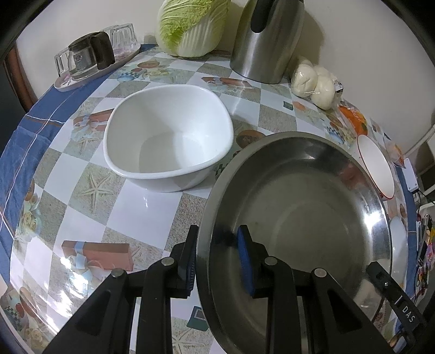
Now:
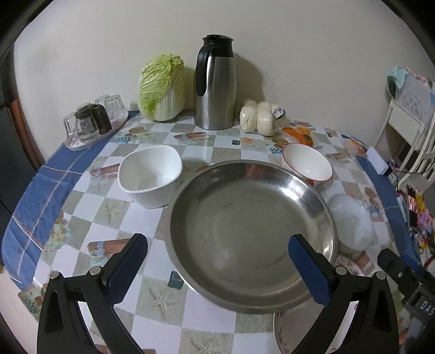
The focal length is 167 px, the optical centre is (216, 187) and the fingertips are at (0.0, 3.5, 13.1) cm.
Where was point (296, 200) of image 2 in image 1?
[365, 218]
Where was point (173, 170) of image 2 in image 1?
[205, 128]
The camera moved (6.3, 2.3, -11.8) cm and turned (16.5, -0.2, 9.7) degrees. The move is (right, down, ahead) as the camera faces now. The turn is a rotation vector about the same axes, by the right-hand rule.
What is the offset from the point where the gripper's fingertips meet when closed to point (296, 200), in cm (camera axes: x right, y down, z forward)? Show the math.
In image 1: (365, 218)
Lens distortion: too large to triangulate
Depth by eye ≈ 25.4 cm
Right of the camera ≈ 13.1 cm
Down from the camera ≈ 2.1 cm
Offset = (right, down, depth) - fingertips = (13.1, 2.1, 25.4) - (0.0, 3.5, 13.1) = (13.1, -1.4, 12.3) cm
Between the fingers? no
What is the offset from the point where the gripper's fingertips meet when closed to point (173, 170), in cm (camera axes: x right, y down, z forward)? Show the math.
In image 1: (205, 128)
Lens distortion: small
Without the rotation = (205, 128) rotated by (-16.5, 0.2, -9.7) degrees = (201, 181)
Shift in x = 201 - 173 = 28 px
Pixels from centre = 201 - 216 = -15 px
Depth = (focal length × move right - pixels from centre × move ahead) / shift = (167 × 6.3 - (-15) × (-11.8)) / 28 = (1052.1 - 177) / 28 = 875.1 / 28 = 31.3 cm
Right of the camera ≈ -8.4 cm
Down from the camera ≈ -3.2 cm
Offset = (right, down, depth) - fingertips = (-8.4, -3.2, 31.3) - (0.0, 3.5, 13.1) = (-8.4, -6.7, 18.2) cm
Between the fingers? no
